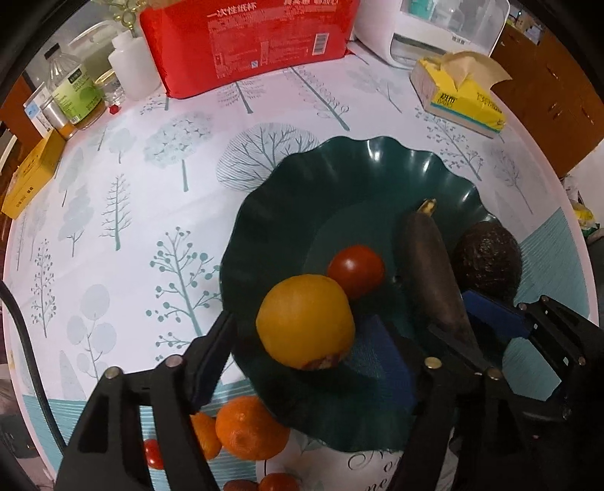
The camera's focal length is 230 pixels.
Of the surface at (442,377) and the surface at (359,279), the one in front from the camera's view is the surface at (442,377).
The estimated depth of the surface at (279,343) from the camera is 10.8 cm.
From the lens, the surface at (150,356) is about 14.1 cm away.
Looking at the surface at (176,168) and the surface at (467,311), the one further back is the surface at (176,168).
Going straight from the surface at (467,311) to the surface at (176,168) covers 27.6 cm.
From the viewpoint of this photo, the surface at (333,240) is 16.9 cm away.
Straight-line distance, the surface at (279,343) to the surface at (333,240): 8.9 cm.
